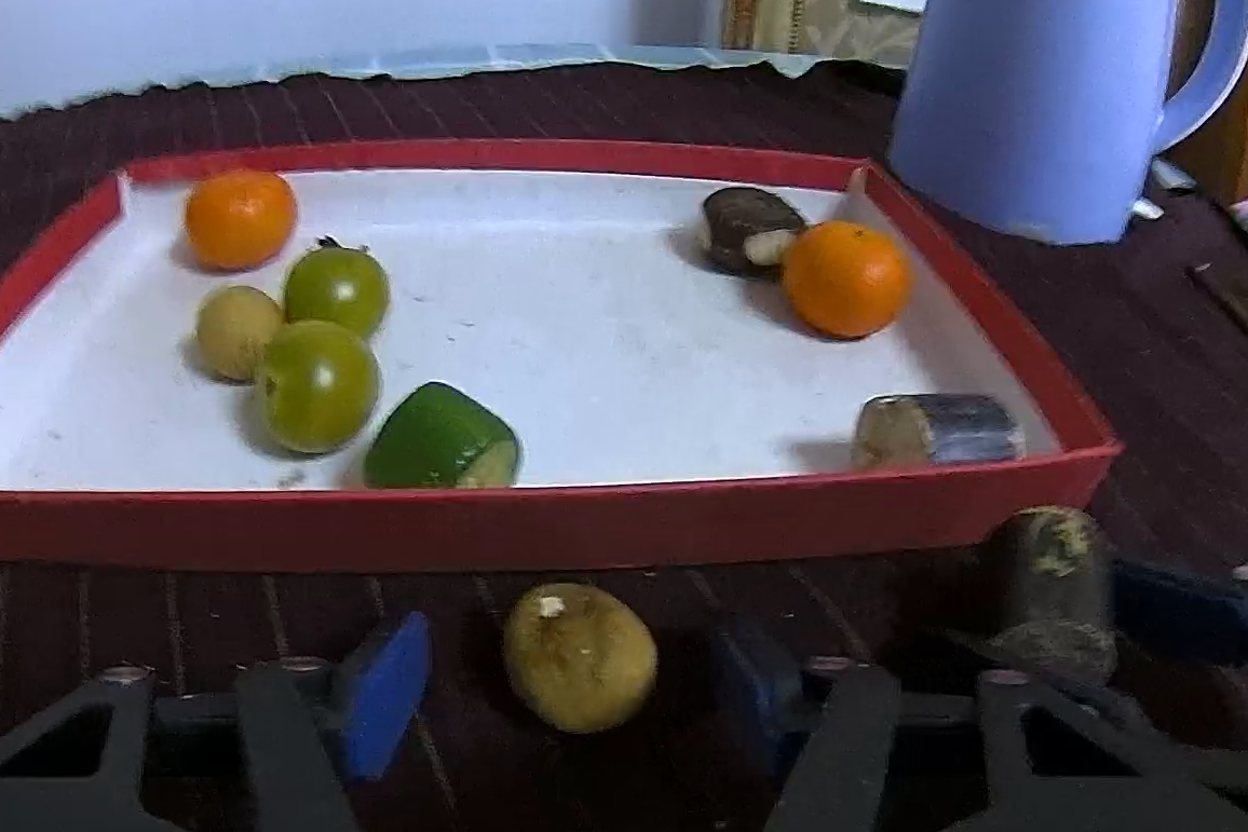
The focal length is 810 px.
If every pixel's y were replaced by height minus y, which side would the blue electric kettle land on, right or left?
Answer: right
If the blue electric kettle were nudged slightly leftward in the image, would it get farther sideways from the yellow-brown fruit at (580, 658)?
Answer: no
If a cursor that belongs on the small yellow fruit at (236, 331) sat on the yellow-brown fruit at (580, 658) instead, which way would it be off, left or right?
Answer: right
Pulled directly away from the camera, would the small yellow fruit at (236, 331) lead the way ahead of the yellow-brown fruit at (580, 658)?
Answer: yes
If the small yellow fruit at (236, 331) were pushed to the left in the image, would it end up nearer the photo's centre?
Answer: no
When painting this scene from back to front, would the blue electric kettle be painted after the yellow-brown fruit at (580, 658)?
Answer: no
